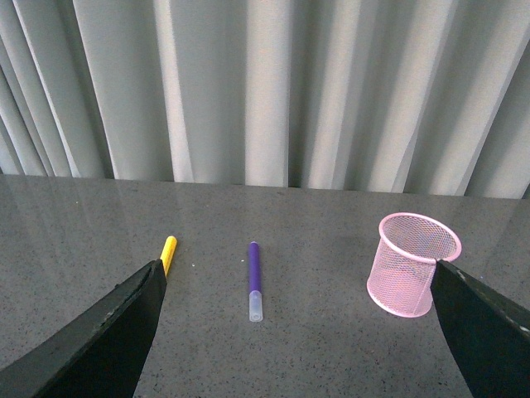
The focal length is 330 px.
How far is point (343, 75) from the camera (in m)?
0.545
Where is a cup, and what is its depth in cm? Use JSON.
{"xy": [413, 264], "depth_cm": 35.1}
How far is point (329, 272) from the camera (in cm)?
46.1
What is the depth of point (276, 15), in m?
0.497
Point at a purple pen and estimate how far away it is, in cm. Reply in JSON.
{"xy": [254, 281], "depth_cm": 43.0}
